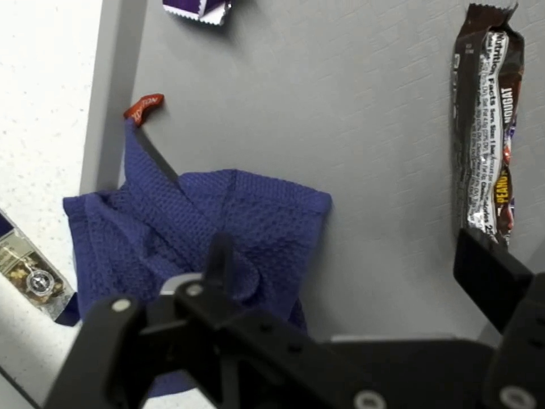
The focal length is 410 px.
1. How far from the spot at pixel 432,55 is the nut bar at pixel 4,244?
0.333 metres
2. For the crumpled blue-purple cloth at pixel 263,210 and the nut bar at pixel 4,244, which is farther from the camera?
the nut bar
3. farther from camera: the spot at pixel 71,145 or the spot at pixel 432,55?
the spot at pixel 71,145
